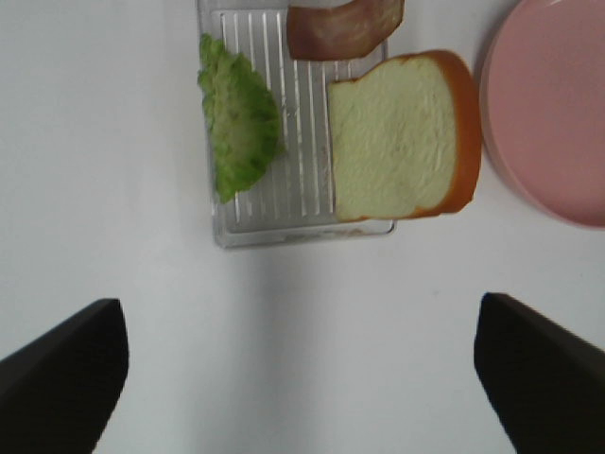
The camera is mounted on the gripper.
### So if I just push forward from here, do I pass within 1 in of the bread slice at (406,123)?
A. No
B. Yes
A

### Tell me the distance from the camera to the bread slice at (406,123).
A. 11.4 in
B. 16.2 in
A

